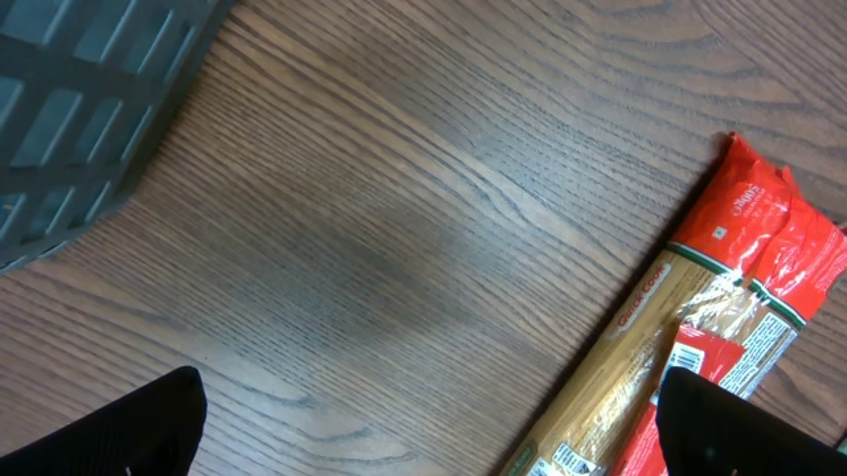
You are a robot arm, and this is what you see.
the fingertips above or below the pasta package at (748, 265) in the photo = Below
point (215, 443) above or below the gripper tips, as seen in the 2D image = Below
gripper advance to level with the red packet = 9 cm
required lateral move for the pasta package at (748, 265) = Right
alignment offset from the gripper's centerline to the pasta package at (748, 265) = 16 cm to the right and 3 cm down
